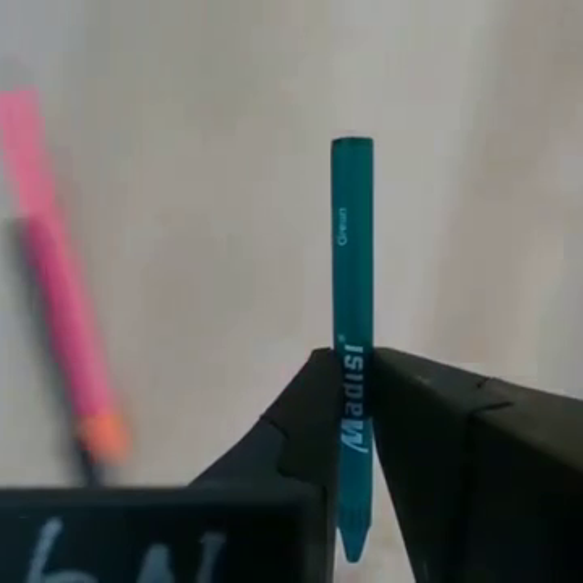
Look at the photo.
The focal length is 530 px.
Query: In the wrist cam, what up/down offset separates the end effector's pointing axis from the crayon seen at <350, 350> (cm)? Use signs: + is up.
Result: 1.0
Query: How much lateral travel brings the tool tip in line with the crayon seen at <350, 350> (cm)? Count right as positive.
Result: -0.2
